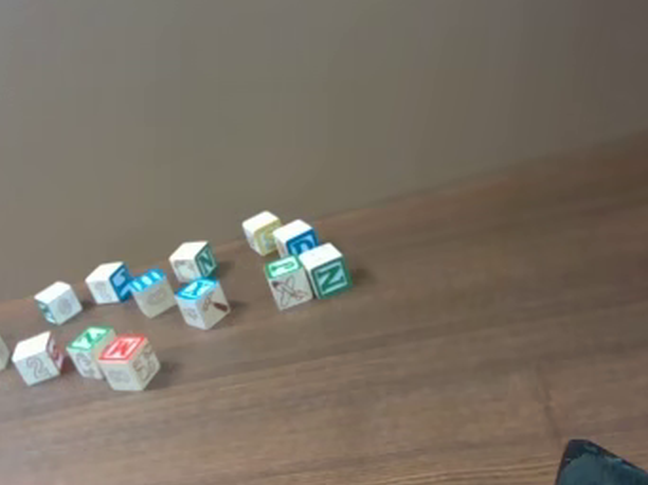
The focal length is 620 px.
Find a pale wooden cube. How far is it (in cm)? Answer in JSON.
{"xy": [127, 359], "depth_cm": 45.3}
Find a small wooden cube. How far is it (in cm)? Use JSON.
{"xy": [203, 305], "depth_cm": 50.3}
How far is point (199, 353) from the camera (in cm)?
48.1
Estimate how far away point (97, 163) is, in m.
0.63
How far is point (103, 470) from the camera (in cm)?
39.5
